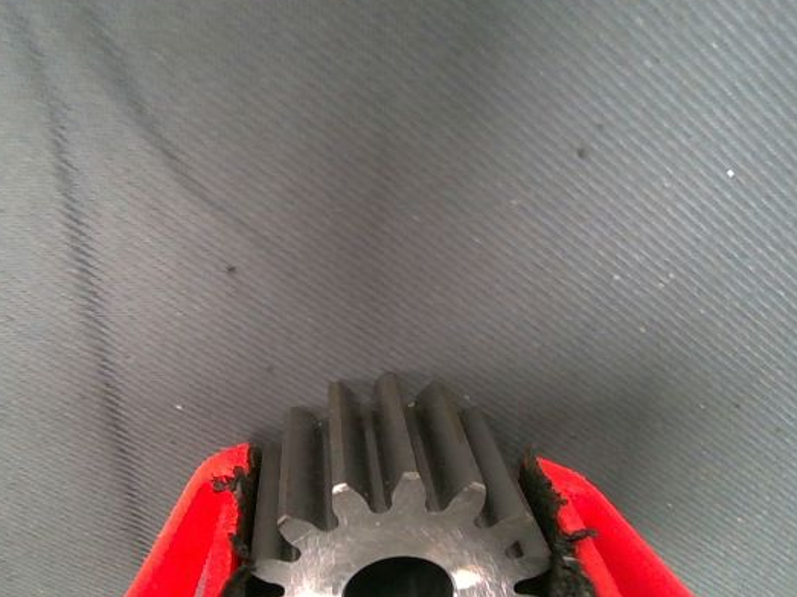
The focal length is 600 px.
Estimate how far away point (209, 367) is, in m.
0.09
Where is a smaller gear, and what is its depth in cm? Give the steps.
Position in the image: (390, 573)
Endpoints: (255, 525), (541, 537)
Size in pixels = √((541 − 255)² + (537 − 525)²) = 286 px
Physical size ≈ 3.7 cm
Distance = focal length × physical size ÷ size in pixels = 600 × 3.7 ÷ 286 = 7.8 cm
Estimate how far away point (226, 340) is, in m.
0.09
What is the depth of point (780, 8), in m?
0.07
